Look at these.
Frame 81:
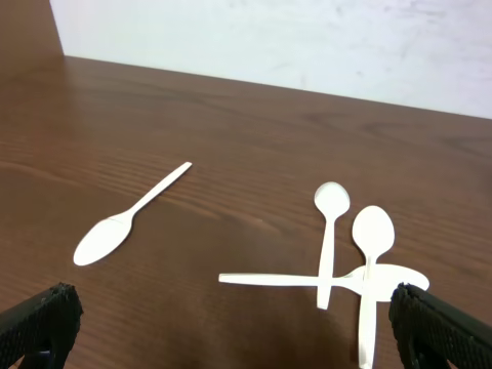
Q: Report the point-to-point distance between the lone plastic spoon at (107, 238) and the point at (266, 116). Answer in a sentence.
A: Going straight from the lone plastic spoon at (107, 238) to the point at (266, 116) covers 30 centimetres.
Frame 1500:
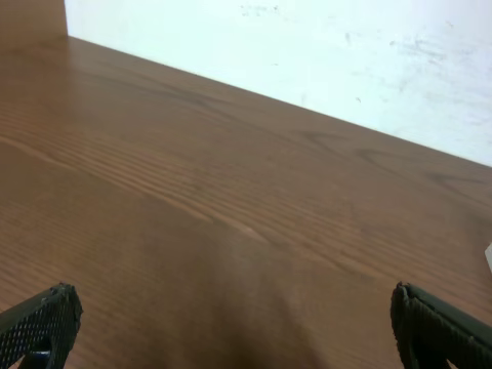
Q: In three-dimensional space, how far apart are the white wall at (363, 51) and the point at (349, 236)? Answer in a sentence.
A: The distance separating the white wall at (363, 51) and the point at (349, 236) is roughly 32 centimetres.
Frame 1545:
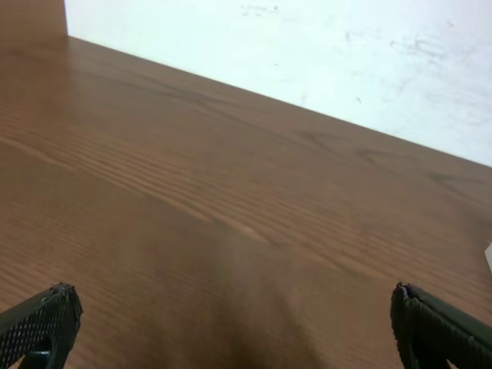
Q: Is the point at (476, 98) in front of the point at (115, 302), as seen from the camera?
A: no
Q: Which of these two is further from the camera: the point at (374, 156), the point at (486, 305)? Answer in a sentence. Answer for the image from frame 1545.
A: From the camera's viewpoint, the farther of the point at (374, 156) and the point at (486, 305) is the point at (374, 156).
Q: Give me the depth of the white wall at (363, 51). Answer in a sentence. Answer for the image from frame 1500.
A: Seen from the camera, the white wall at (363, 51) lies at a depth of 53 centimetres.
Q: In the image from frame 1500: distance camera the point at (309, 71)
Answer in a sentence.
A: As far as I can tell, the point at (309, 71) is 57 centimetres from the camera.
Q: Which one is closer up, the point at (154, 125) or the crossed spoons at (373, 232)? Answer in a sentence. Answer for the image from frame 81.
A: Between the point at (154, 125) and the crossed spoons at (373, 232), the one that comes first in depth is the crossed spoons at (373, 232).
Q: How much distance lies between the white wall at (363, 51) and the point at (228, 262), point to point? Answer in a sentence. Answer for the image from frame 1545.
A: The vector from the white wall at (363, 51) to the point at (228, 262) has a length of 41 centimetres.
